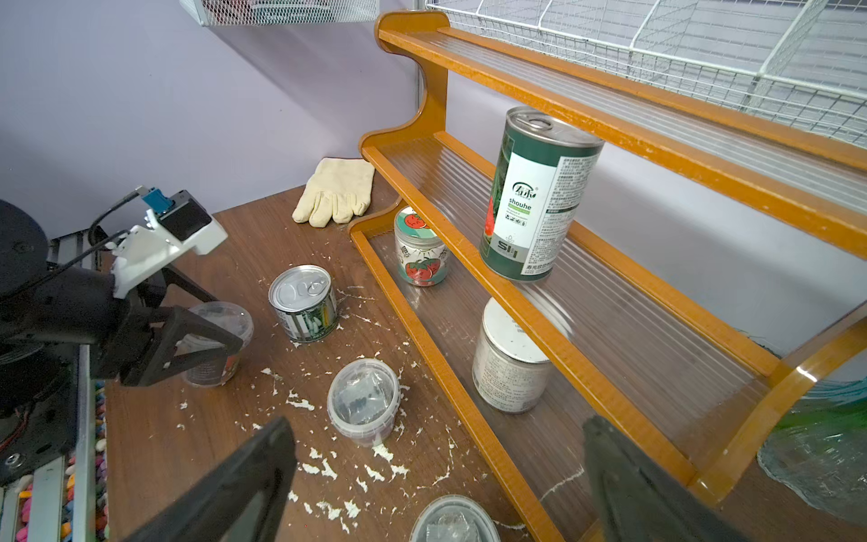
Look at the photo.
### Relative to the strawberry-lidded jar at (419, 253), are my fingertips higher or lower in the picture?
lower

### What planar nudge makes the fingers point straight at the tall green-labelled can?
7.5 centimeters right, then 2.9 centimeters up

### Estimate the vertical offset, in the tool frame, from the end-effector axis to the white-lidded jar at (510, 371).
12.5 centimeters down

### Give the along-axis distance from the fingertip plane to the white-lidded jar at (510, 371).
15.3 centimeters

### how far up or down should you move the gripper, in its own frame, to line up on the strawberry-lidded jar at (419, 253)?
8.8 centimeters down

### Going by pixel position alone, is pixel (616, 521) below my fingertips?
yes

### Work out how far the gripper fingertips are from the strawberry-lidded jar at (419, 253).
33.2 centimeters

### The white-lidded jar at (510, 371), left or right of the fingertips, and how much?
6.9 centimeters right

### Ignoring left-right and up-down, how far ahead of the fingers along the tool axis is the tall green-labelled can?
15.9 centimeters

